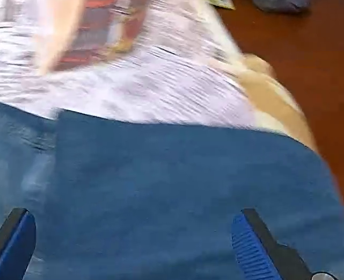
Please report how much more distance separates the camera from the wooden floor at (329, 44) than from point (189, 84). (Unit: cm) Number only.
85.1
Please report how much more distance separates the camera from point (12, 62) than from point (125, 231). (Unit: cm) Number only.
14.1
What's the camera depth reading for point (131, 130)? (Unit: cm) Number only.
26.4
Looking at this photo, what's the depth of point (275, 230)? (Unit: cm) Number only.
22.7
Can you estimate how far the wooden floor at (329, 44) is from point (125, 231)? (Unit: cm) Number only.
124.6
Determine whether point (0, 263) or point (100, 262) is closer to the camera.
point (0, 263)
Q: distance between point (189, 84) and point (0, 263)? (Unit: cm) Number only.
27.2
